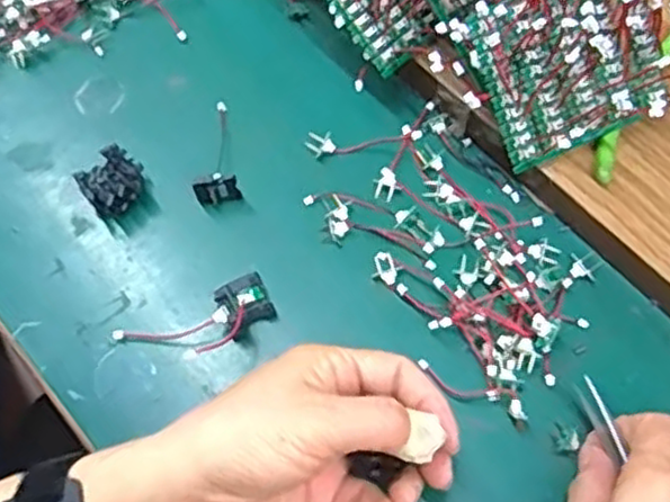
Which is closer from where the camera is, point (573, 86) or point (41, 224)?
point (573, 86)

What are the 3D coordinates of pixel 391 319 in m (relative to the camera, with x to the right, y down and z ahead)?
(0.029, 0.035, 0.399)

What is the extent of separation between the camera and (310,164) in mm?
437

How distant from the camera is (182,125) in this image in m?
0.456

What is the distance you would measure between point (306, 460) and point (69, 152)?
0.253 metres

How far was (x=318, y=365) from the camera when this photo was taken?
12.69 inches

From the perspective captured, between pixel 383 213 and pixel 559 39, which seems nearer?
pixel 559 39

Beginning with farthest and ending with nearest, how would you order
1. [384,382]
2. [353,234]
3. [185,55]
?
[185,55] → [353,234] → [384,382]

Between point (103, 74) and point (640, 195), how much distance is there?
0.312 m

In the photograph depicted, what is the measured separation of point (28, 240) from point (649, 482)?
0.328 m

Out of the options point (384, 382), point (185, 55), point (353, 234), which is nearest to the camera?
point (384, 382)

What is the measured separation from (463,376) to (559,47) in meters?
0.165

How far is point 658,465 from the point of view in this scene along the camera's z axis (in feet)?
0.990

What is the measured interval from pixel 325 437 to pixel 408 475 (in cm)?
5.7

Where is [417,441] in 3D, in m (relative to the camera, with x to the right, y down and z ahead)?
(0.032, 0.075, 0.308)

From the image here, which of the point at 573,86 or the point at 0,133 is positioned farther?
the point at 0,133

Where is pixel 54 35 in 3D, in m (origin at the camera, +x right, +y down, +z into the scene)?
(-0.171, -0.132, 0.482)

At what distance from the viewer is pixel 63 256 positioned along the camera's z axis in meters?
0.422

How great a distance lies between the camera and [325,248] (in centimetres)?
41.9

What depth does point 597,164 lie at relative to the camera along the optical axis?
1.300 feet

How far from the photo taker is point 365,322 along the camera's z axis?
0.401 meters

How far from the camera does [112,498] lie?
294 millimetres

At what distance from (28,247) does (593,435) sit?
305 millimetres
